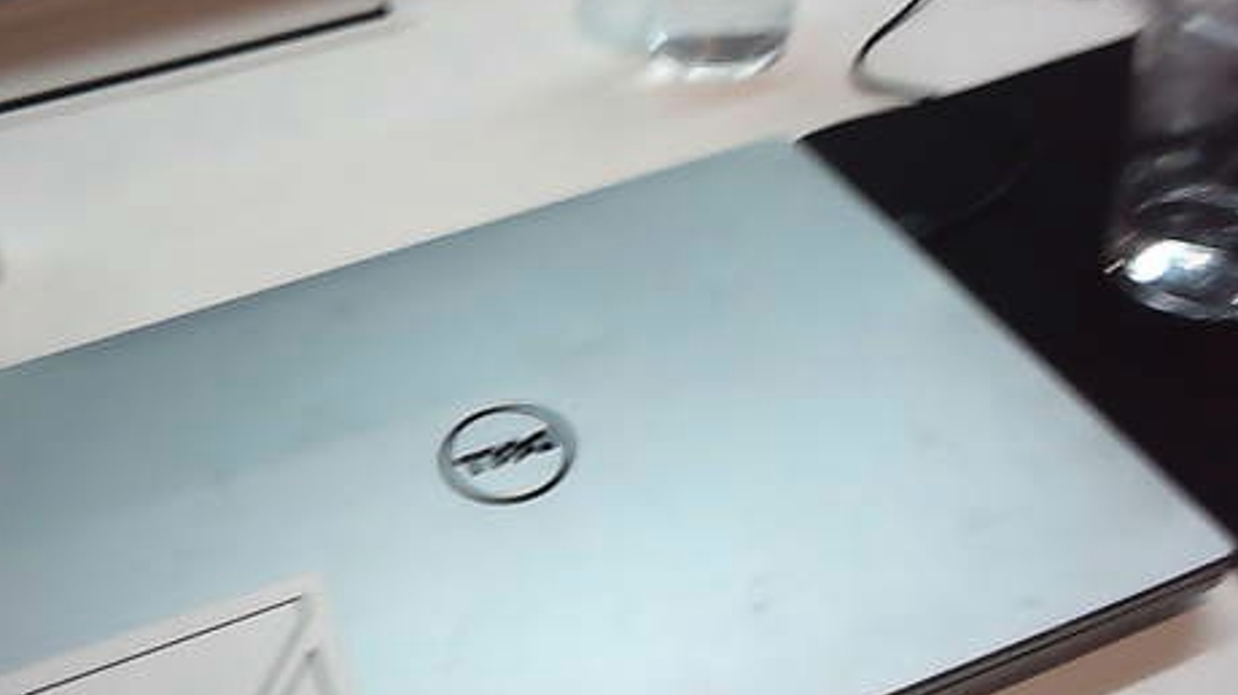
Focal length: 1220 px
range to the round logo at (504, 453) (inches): 14.6
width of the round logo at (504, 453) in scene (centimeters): 4.1
